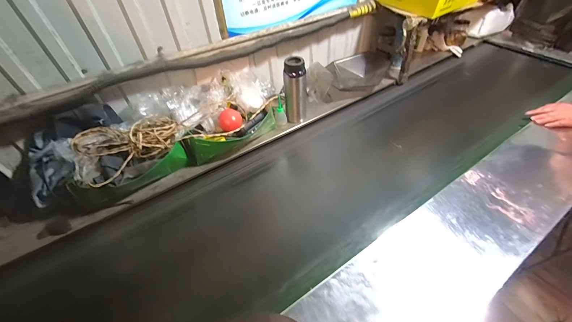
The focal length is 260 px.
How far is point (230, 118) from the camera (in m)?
0.85
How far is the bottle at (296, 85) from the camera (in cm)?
96.7
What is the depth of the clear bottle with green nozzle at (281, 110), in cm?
99.5
